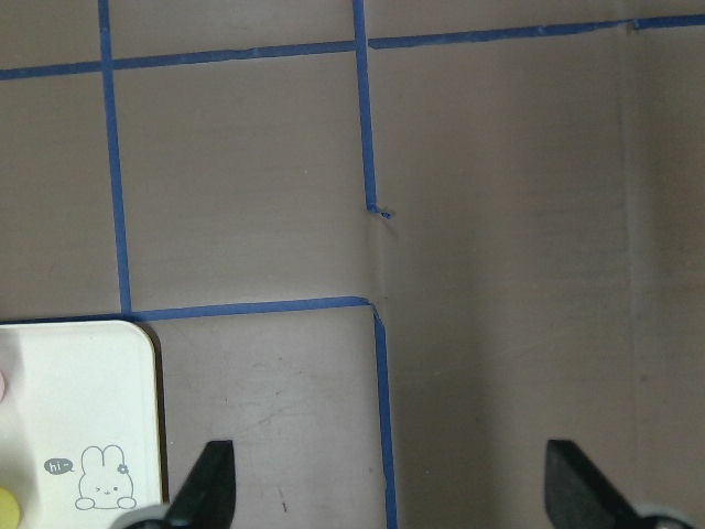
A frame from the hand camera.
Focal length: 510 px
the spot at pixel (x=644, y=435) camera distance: 483 mm
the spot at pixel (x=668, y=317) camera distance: 480 mm
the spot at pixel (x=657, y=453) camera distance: 484 mm
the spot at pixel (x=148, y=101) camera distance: 482 mm
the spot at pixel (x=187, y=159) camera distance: 483 mm
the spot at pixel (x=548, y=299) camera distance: 481 mm
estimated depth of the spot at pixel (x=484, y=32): 474 mm
